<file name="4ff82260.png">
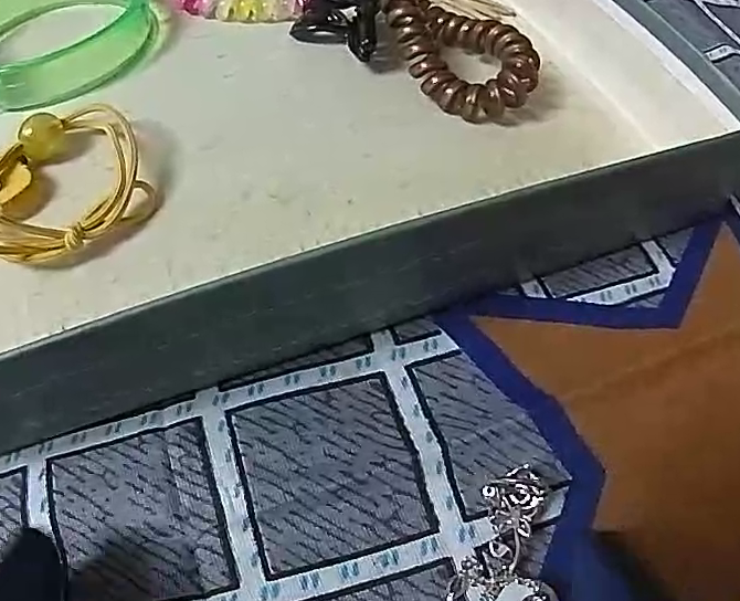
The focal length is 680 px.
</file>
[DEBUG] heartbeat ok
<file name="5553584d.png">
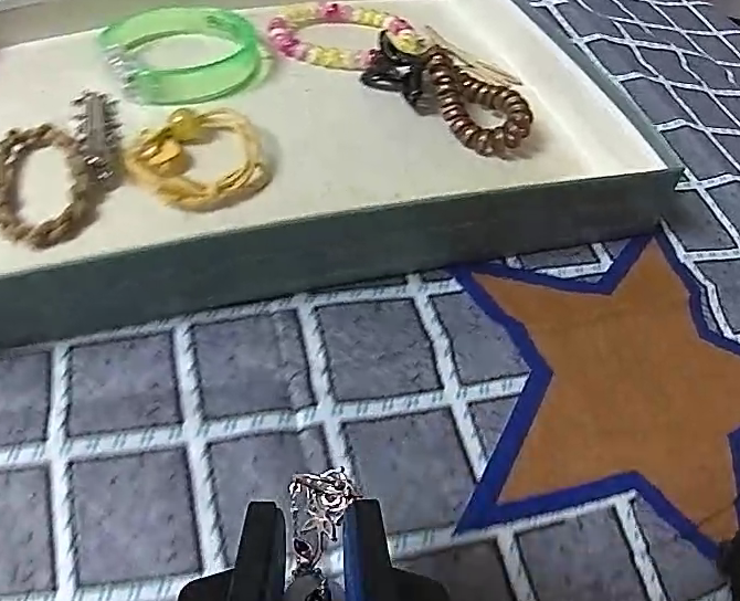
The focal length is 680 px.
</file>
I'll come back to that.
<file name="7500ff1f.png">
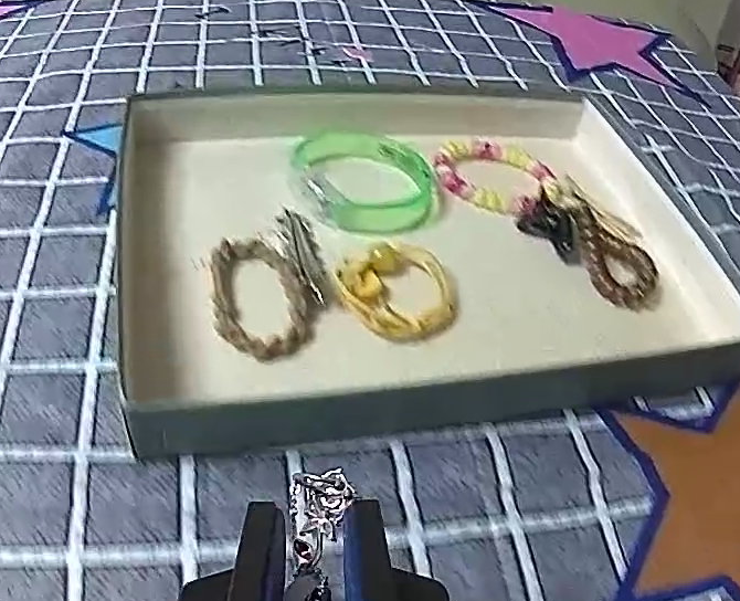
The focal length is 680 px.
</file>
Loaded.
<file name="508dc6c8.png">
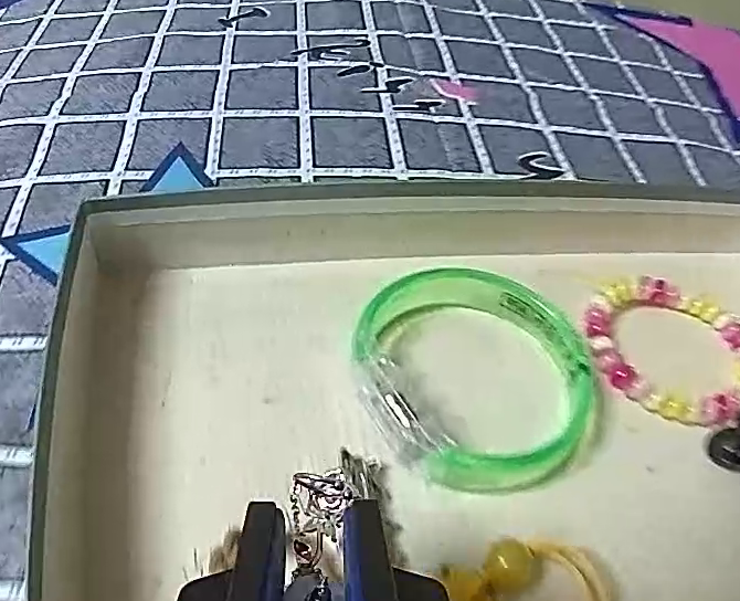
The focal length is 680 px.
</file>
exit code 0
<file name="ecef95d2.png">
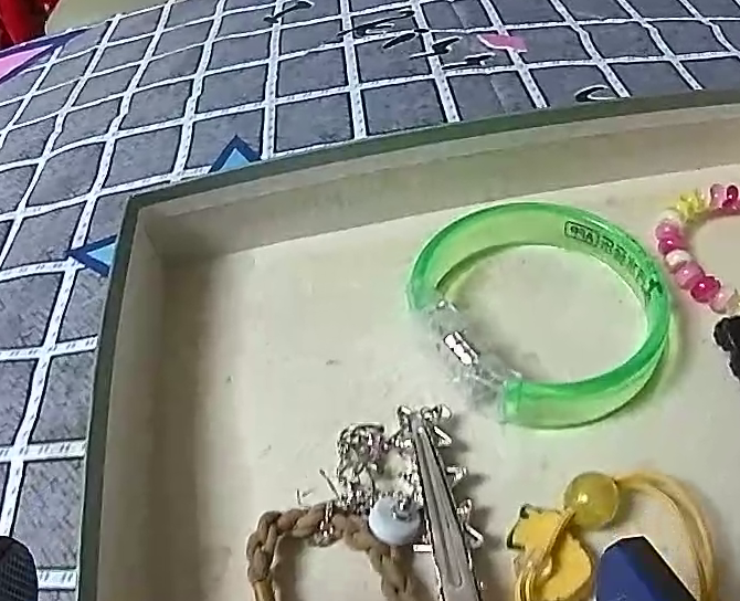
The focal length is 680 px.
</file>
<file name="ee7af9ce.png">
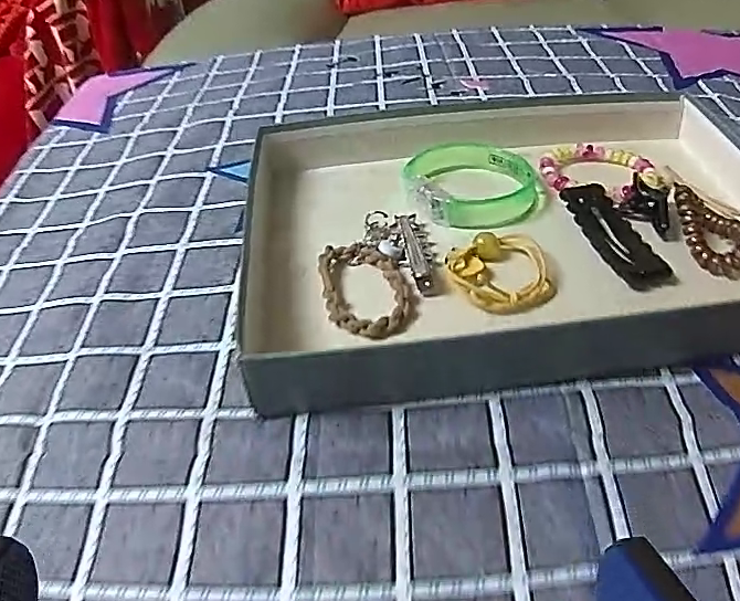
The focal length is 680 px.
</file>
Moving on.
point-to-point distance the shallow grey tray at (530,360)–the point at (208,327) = 15.6 cm
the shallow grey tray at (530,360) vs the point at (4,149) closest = the shallow grey tray at (530,360)
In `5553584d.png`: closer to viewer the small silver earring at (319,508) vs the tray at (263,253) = the small silver earring
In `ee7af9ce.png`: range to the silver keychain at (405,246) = 34.5 cm
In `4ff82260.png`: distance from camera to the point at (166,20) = 21.9 cm
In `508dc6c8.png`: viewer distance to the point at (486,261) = 25.2 cm
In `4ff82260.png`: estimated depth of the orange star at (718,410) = 14.4 cm
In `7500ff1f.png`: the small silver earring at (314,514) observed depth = 12.8 cm
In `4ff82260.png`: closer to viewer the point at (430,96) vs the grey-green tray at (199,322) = the grey-green tray at (199,322)
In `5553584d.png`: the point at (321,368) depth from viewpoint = 20.5 cm
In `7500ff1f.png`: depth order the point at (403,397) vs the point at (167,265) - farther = the point at (167,265)
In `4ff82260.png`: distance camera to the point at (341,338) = 14.6 cm
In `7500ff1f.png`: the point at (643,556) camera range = 23.7 cm
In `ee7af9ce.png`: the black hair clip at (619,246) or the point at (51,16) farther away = the point at (51,16)
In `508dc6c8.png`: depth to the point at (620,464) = 20.1 cm
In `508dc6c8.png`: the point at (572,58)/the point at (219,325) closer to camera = the point at (219,325)
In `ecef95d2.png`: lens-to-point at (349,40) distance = 33.6 cm
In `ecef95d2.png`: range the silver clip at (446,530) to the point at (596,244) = 10.5 cm
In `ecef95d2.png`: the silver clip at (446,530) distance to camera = 15.3 cm
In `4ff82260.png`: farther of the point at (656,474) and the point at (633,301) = the point at (633,301)
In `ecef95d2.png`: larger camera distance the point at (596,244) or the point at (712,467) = the point at (596,244)
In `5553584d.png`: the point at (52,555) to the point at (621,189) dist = 22.1 cm
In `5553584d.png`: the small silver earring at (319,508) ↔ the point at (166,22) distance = 27.3 cm
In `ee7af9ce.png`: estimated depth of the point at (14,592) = 9.0 cm
